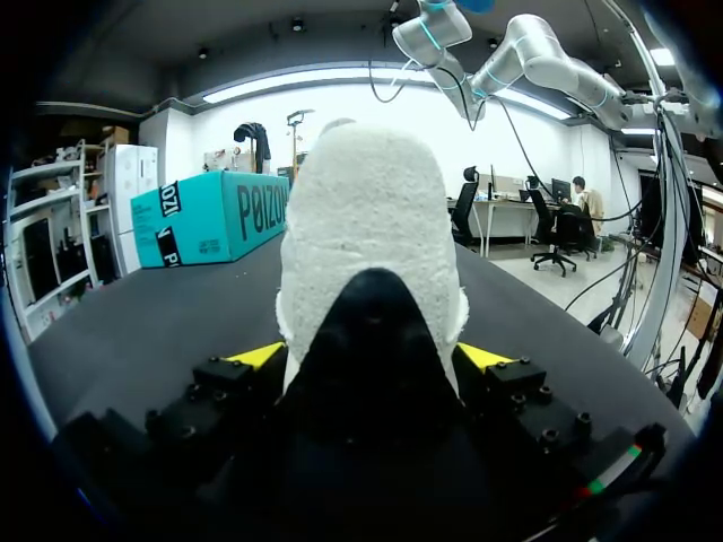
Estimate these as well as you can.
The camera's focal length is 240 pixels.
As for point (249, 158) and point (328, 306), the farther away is point (249, 158).
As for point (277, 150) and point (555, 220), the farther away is point (277, 150).
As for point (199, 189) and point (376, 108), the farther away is point (376, 108).
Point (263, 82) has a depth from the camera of 2.31 m.
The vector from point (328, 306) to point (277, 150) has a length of 3.50 m.
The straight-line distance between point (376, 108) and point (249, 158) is 1.90 m.
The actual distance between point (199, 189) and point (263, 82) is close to 3.30 m.
